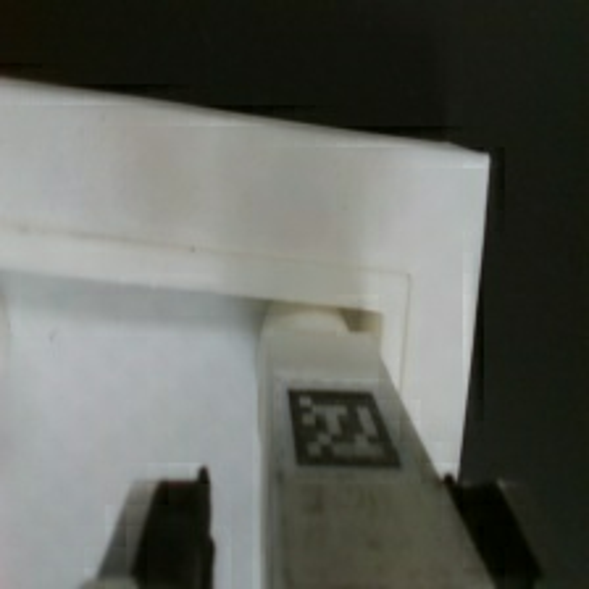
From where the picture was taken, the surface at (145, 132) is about 0.105 m away.
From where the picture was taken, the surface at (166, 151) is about 0.107 m away.
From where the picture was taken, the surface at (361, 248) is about 0.115 m away.
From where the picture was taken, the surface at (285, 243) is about 0.113 m away.
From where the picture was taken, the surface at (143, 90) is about 0.131 m away.
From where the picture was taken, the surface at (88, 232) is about 0.108 m away.
